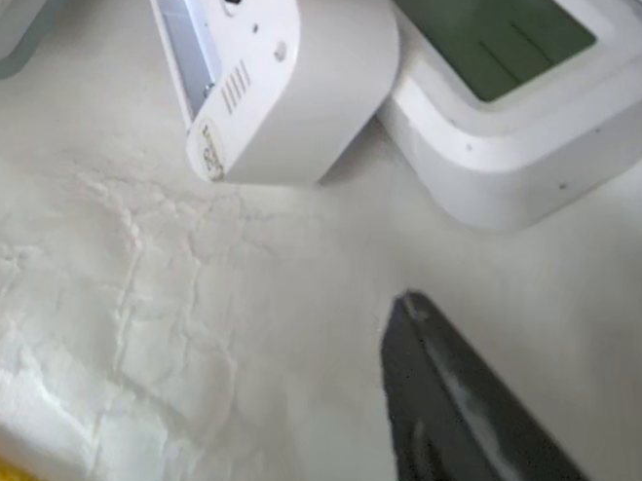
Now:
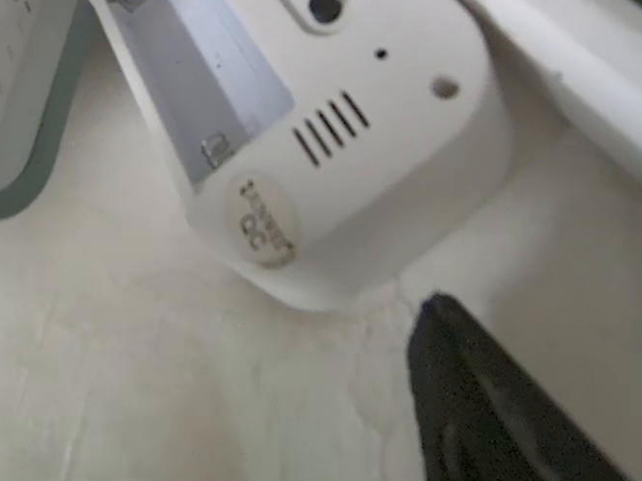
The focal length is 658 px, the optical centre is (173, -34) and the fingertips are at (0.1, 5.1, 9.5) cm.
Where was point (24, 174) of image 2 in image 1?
[10, 58]
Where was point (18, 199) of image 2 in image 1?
[5, 70]
